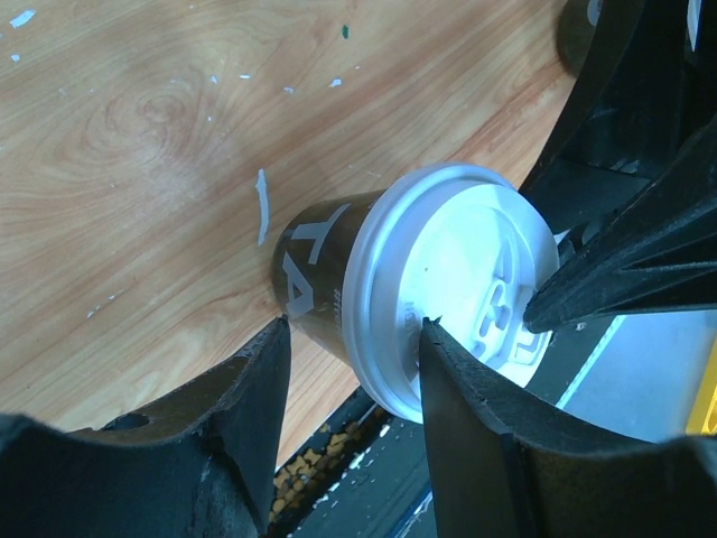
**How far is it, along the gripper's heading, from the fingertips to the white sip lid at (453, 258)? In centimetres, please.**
Estimated 1.9 cm.

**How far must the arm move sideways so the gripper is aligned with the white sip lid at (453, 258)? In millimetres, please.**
Close to 31 mm to the right.

